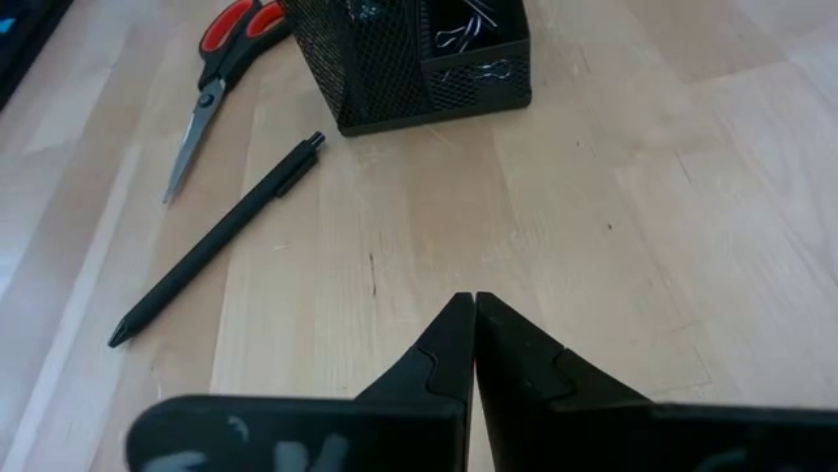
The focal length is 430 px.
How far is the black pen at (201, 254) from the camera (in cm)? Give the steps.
Real span ≈ 14.3 cm
Opposite edges: (108, 344), (324, 137)
Span in the image = √((324 - 108)² + (344 - 137)²) = 299 px
Depth = focal length · real span / span in the image = 430 · 14.3 / 299 = 20.6 cm
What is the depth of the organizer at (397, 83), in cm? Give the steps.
Real span ≈ 10.4 cm
Opposite edges: (310, 68), (529, 68)
Span in the image = 529 - 310 = 219 px
Depth = focal length · real span / span in the image = 430 · 10.4 / 219 = 20.4 cm
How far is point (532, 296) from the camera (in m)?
0.163
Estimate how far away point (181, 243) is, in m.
0.221
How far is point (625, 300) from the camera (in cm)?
15.4
